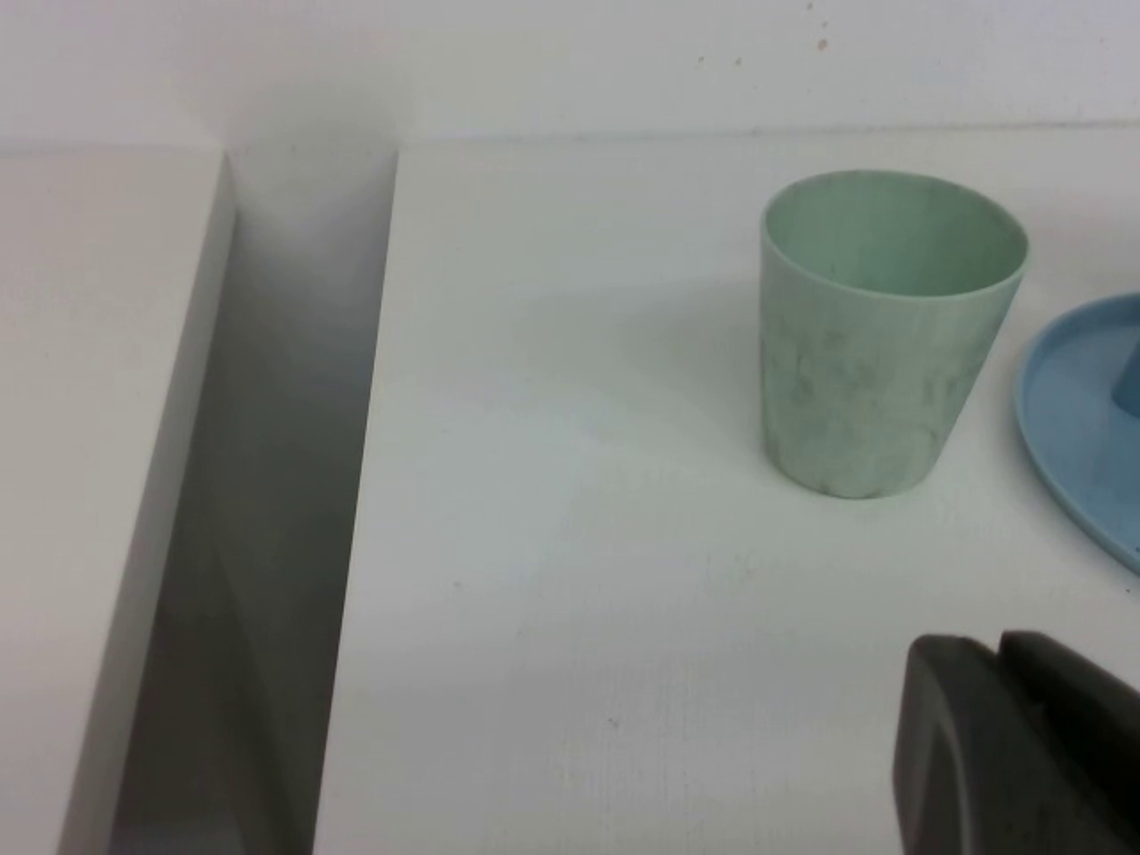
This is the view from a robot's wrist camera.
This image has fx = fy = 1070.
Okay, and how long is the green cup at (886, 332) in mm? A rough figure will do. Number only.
110
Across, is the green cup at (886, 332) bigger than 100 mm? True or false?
False.
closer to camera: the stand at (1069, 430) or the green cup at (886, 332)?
green cup
